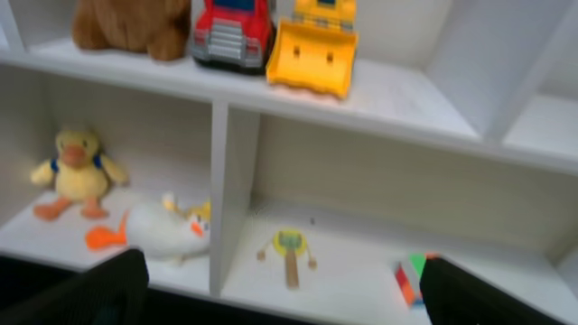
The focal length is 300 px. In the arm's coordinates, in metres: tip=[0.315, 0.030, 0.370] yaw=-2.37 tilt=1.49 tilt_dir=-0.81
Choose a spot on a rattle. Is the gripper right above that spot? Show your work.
Rattle: pixel (289, 253)
Going straight down, the gripper lands: below the image
Gap right in the image ~ 0.033 m
Gap up in the image ~ 0.232 m
Image right, in the arm's axes = (cos(yaw), sin(yaw)) = (cos(-2.37), sin(-2.37)) = (-0.717, -0.697)
Image up, in the arm's axes = (-sin(yaw), cos(yaw)) = (0.697, -0.717)
Move = gap right * image right + gap up * image up = 0.033 * (-0.717, -0.697) + 0.232 * (0.697, -0.717) = (0.138, -0.189) m
Target = tip + move = (0.315, 0.030) + (0.138, -0.189) = (0.453, -0.159) m
Distance to move = sqrt(0.138**2 + (-0.189)**2) = 0.234 m
Lined up (within 0.02 m)? 0.234 >= 0.02, so no
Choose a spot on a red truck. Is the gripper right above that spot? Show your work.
Red truck: pixel (236, 32)
Going straight down, the gripper lands: below the image
Gap right in the image ~ -0.054 m
Gap up in the image ~ 0.223 m
Image right, in the arm's axes = (cos(yaw), sin(yaw)) = (cos(-2.37), sin(-2.37)) = (-0.717, -0.697)
Image up, in the arm's axes = (-sin(yaw), cos(yaw)) = (0.697, -0.717)
Move = gap right * image right + gap up * image up = -0.054 * (-0.717, -0.697) + 0.223 * (0.697, -0.717) = (0.194, -0.122) m
Target = tip + move = (0.315, 0.030) + (0.194, -0.122) = (0.509, -0.092) m
Distance to move = sqrt(0.194**2 + (-0.122)**2) = 0.229 m
Lined up (within 0.02 m)? 0.229 >= 0.02, so no
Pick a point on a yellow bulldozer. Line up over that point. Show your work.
Yellow bulldozer: pixel (316, 49)
Going straight down, the gripper lands: below the image
Gap right in the image ~ 0.020 m
Gap up in the image ~ 0.226 m
Image right, in the arm's axes = (cos(yaw), sin(yaw)) = (cos(-2.37), sin(-2.37)) = (-0.717, -0.697)
Image up, in the arm's axes = (-sin(yaw), cos(yaw)) = (0.697, -0.717)
Move = gap right * image right + gap up * image up = 0.020 * (-0.717, -0.697) + 0.226 * (0.697, -0.717) = (0.143, -0.176) m
Target = tip + move = (0.315, 0.030) + (0.143, -0.176) = (0.458, -0.146) m
Distance to move = sqrt(0.143**2 + (-0.176)**2) = 0.227 m
Lined up before the move (within 0.02 m)? 0.227 >= 0.02, so no
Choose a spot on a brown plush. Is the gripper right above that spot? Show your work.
Brown plush: pixel (136, 23)
Going straight down, the gripper lands: below the image
Gap right in the image ~ -0.147 m
Gap up in the image ~ 0.229 m
Image right, in the arm's axes = (cos(yaw), sin(yaw)) = (cos(-2.37), sin(-2.37)) = (-0.717, -0.697)
Image up, in the arm's axes = (-sin(yaw), cos(yaw)) = (0.697, -0.717)
Move = gap right * image right + gap up * image up = -0.147 * (-0.717, -0.697) + 0.229 * (0.697, -0.717) = (0.265, -0.062) m
Target = tip + move = (0.315, 0.030) + (0.265, -0.062) = (0.580, -0.032) m
Distance to move = sqrt(0.265**2 + (-0.062)**2) = 0.272 m
Lined up (within 0.02 m)? 0.272 >= 0.02, so no
